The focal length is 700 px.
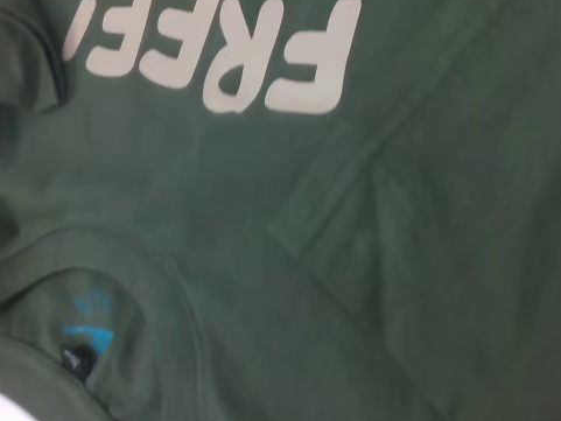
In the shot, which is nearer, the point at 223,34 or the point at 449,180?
the point at 449,180

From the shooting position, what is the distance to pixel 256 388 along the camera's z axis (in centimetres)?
26.5

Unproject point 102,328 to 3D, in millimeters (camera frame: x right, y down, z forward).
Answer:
(-82, 54, 326)

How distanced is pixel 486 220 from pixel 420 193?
0.083 ft

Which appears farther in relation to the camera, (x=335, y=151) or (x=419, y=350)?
(x=335, y=151)

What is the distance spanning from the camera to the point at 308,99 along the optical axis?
271 mm

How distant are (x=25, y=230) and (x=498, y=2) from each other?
250mm

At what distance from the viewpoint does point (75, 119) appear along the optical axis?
0.353m

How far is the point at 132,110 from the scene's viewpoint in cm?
33.0

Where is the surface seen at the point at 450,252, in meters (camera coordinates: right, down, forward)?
(0.055, 0.013, 0.226)

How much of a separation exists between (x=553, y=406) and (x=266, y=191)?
12.8 cm

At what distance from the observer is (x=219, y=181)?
291 mm

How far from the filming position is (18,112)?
14.99 inches

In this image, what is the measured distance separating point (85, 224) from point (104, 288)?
33 mm

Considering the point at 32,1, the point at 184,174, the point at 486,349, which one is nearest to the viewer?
the point at 486,349

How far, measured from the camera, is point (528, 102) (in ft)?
0.719

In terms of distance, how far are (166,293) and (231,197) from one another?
0.169 feet

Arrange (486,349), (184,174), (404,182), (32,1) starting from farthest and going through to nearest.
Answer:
(32,1) → (184,174) → (404,182) → (486,349)

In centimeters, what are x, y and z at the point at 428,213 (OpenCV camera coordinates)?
(4.9, 0.1, 23.3)

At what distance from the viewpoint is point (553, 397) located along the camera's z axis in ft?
0.661

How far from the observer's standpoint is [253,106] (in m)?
0.287

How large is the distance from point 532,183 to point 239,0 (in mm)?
152
